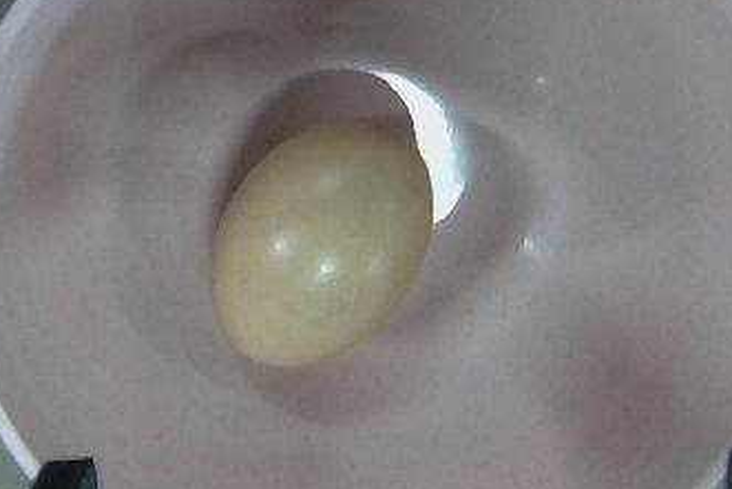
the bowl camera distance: 224 mm.
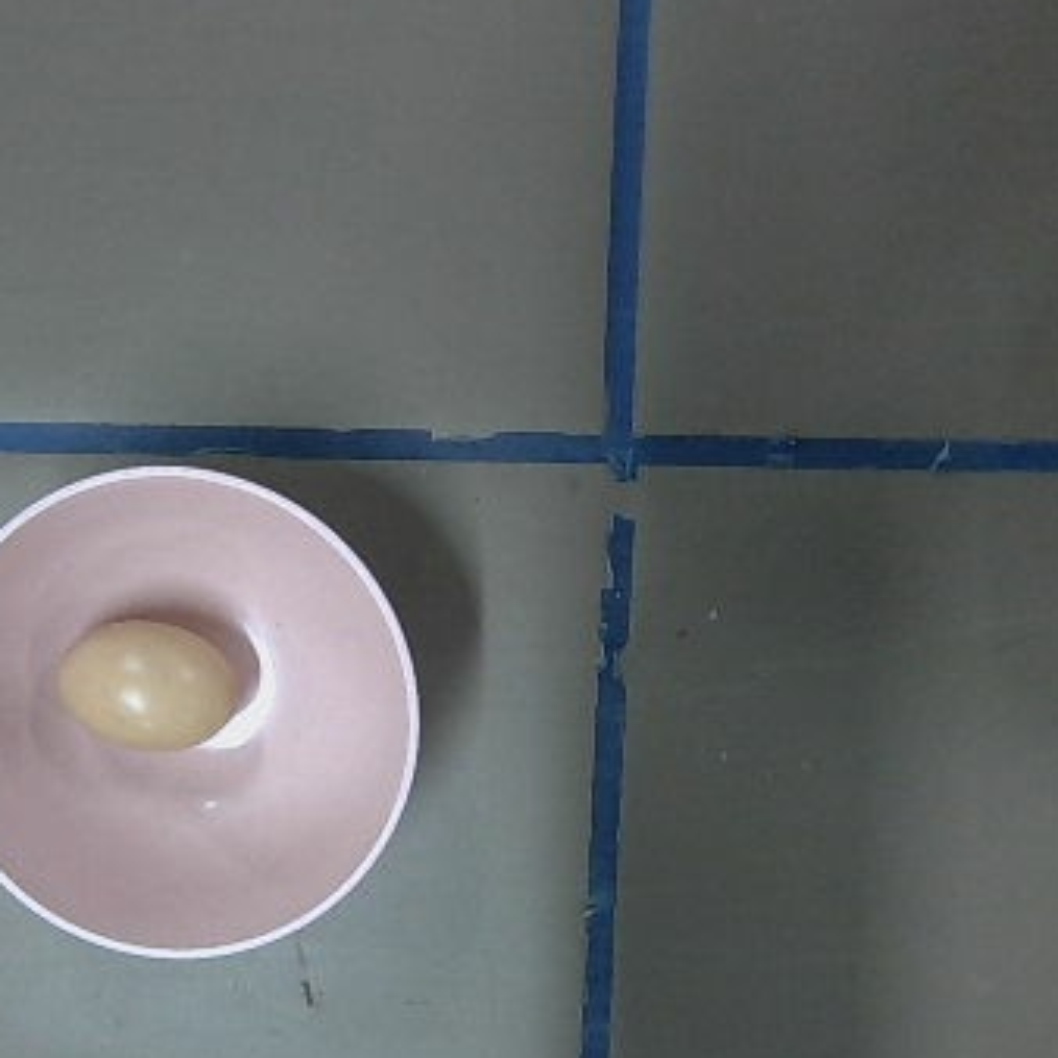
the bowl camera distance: 494 mm.
